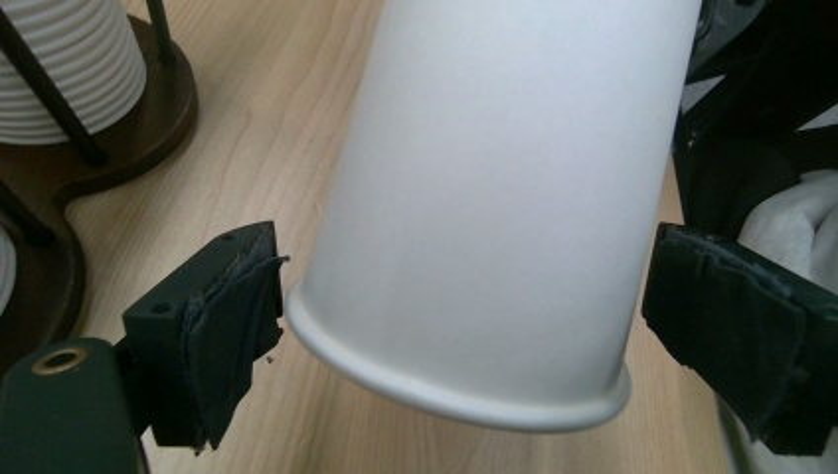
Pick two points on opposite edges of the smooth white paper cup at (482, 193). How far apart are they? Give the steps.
Physical size: about 6.2 cm
Opposite edges: (340, 168), (653, 224)
Size in the image = sqrt((653 - 340)^2 + (224 - 168)^2) = 318 px
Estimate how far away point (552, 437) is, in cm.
17.8
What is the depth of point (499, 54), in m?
0.07
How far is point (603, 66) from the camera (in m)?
0.07
